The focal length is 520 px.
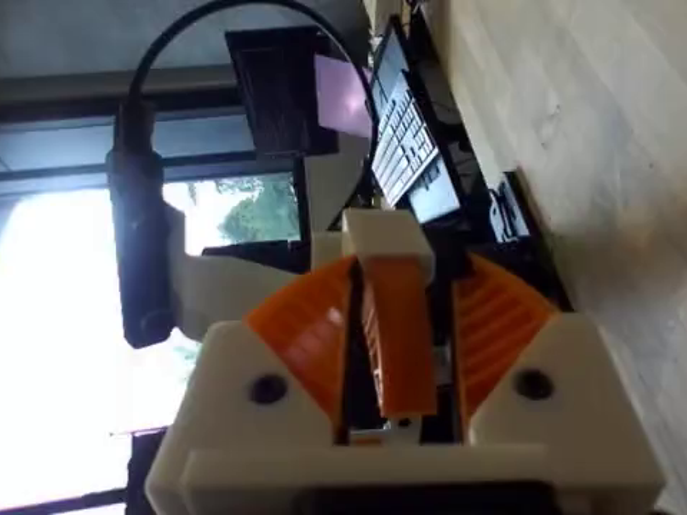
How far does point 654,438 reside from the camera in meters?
0.306

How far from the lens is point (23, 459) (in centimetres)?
248.7

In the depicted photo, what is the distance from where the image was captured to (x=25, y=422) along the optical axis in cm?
258.9

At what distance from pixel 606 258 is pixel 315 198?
8.560 feet

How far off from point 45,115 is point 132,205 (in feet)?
12.348

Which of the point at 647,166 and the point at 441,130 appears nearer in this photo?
the point at 647,166

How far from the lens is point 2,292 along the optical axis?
3011mm

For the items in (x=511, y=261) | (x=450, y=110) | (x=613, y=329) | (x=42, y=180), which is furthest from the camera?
(x=42, y=180)

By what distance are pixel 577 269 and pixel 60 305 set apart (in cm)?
311.0

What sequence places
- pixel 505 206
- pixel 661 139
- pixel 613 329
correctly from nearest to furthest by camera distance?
pixel 661 139, pixel 613 329, pixel 505 206

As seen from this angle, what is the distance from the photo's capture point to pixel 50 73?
3.458m

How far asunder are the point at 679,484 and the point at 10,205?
151.04 inches

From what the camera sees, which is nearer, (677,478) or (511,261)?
(677,478)

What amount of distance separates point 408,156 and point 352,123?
1.394 metres

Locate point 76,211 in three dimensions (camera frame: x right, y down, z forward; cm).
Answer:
(-163.9, -28.9, 336.5)

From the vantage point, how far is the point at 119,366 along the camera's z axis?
9.074 feet

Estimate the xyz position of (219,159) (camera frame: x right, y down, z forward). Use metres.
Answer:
(-0.811, -0.650, 3.525)

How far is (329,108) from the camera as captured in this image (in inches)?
88.26

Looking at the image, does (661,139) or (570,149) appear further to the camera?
(570,149)

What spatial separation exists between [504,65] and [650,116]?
0.218m

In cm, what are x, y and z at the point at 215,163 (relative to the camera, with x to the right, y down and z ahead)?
(-84.0, -62.2, 353.0)

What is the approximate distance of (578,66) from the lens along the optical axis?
1.152 ft

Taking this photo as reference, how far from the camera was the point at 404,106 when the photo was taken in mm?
802
